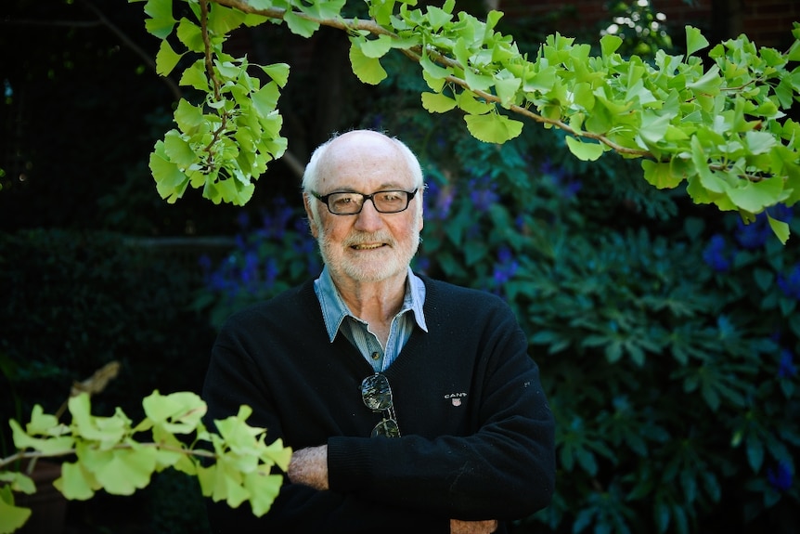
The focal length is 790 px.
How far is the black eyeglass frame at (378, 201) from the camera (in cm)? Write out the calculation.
Edge pixels: (312, 195), (418, 191)
True size ~ 28.6 cm
Size in pixels = sqrt((418 - 312)**2 + (195 - 191)**2) = 106 px
Depth = focal length * true size / size in pixels = 790 * 28.6 / 106 = 213.2 cm
